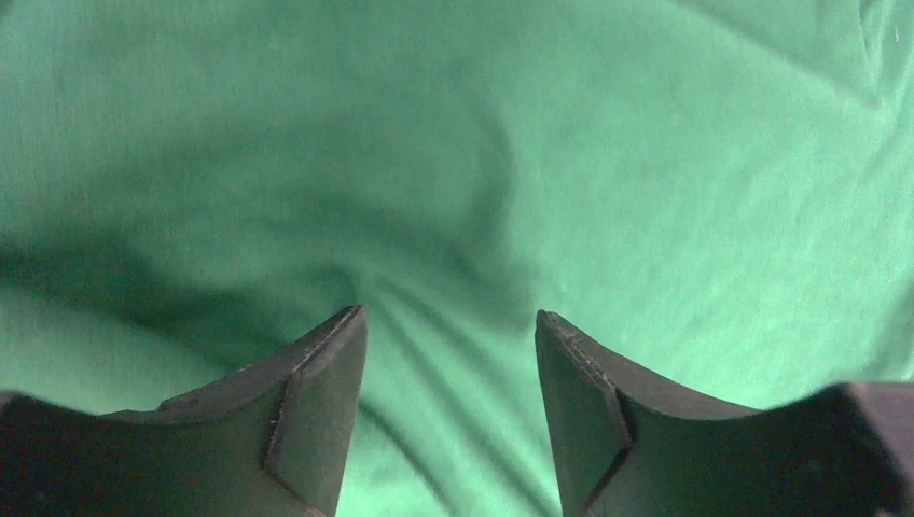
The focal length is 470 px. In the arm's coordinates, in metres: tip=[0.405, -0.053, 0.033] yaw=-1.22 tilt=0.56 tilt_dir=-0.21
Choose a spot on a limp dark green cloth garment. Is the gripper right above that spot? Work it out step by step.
Limp dark green cloth garment: at (458, 164)
Going straight down, the gripper lands at: (434, 297)
Error right in the picture ≈ 0.008 m
Error up in the picture ≈ 0.046 m
Picture right, in the arm's axes = (cos(yaw), sin(yaw)) = (cos(-1.22), sin(-1.22)) = (0.344, -0.939)
Picture up, in the arm's axes = (-sin(yaw), cos(yaw)) = (0.939, 0.344)
Move = error right * picture right + error up * picture up = 0.008 * (0.344, -0.939) + 0.046 * (0.939, 0.344) = (0.046, 0.008) m
New position = tip + move = (0.405, -0.053) + (0.046, 0.008) = (0.451, -0.045) m
Length of the move = sqrt(0.046^2 + 0.008^2) = 0.047 m
Lined up (within 0.02 m)? 0.047 >= 0.02, so no
